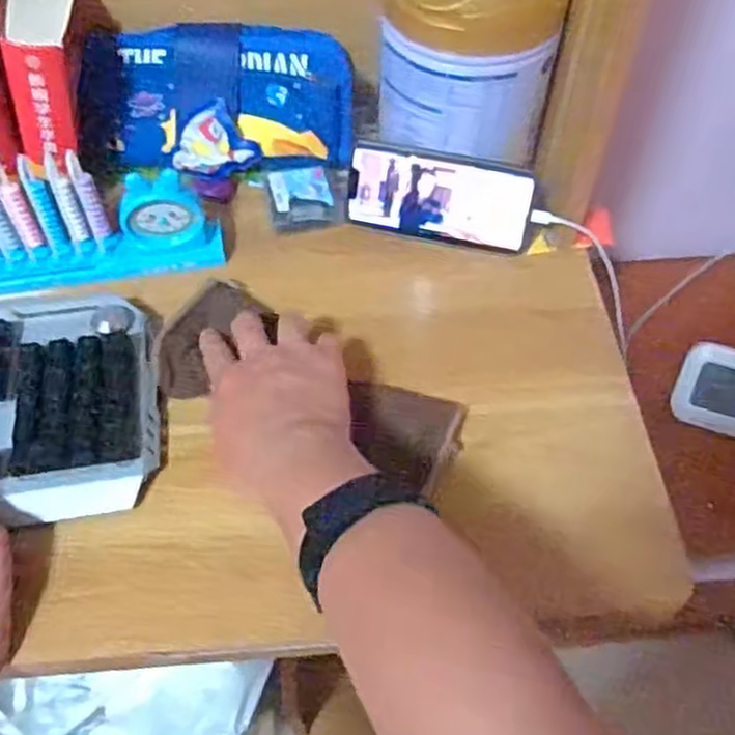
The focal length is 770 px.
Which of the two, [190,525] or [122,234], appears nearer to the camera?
[190,525]

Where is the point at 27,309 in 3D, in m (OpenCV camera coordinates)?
(-0.243, -0.041, 0.552)

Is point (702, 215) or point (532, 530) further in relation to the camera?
point (702, 215)

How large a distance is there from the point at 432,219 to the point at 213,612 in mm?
335

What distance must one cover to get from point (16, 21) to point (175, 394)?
284 mm

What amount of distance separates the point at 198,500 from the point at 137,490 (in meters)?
0.04

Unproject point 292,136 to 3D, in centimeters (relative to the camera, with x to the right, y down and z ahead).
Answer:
(-6.1, -18.8, 62.7)

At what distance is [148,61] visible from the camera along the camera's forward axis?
2.042 feet

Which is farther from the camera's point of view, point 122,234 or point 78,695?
point 78,695

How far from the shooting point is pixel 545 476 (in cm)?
52.3

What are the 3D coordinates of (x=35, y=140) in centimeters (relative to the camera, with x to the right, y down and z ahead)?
(-24.3, -16.6, 56.7)

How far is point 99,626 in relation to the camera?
0.46 meters

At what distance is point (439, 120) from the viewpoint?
56.9 cm

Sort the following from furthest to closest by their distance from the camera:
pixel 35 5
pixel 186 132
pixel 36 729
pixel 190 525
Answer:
1. pixel 36 729
2. pixel 186 132
3. pixel 35 5
4. pixel 190 525

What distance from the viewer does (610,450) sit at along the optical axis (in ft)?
1.69

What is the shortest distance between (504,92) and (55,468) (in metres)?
0.39

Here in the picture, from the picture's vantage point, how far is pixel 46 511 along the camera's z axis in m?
0.47

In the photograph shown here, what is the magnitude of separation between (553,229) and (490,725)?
43.7 cm

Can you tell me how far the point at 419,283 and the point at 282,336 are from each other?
0.453 ft

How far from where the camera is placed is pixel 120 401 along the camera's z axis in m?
0.51

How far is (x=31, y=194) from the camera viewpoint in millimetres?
553

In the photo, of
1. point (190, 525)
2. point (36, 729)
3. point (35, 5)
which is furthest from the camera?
point (36, 729)

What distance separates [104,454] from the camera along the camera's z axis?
49.4cm
